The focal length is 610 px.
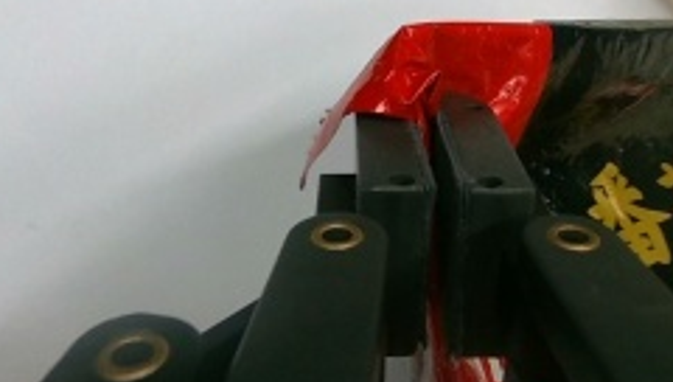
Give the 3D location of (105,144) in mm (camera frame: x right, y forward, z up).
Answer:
(-60, 162, 12)

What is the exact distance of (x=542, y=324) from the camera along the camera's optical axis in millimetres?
69

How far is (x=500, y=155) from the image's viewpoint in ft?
0.293

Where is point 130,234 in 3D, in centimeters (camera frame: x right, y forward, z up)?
(-5.0, 15.4, -1.1)

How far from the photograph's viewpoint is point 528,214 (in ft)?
0.267

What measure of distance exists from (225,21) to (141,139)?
4.6 centimetres

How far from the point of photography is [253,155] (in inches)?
6.62

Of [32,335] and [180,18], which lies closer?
[32,335]

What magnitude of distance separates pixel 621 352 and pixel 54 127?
14.8cm

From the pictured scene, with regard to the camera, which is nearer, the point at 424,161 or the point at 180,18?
the point at 424,161

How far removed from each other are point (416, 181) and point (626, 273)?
30mm

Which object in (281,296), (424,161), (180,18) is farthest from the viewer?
(180,18)

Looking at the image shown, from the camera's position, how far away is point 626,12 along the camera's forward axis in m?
0.218

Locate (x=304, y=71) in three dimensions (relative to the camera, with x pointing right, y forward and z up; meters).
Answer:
(-0.009, 0.182, 0.036)

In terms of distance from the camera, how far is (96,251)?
151 millimetres

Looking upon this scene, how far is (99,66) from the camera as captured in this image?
0.558ft

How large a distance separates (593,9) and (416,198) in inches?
6.70

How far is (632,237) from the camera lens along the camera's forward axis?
122 mm

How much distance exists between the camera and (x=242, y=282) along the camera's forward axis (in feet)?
0.507

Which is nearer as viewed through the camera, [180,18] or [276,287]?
[276,287]

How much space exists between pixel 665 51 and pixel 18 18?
0.169m

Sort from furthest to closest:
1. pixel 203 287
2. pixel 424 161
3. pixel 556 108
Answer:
pixel 203 287 > pixel 556 108 > pixel 424 161
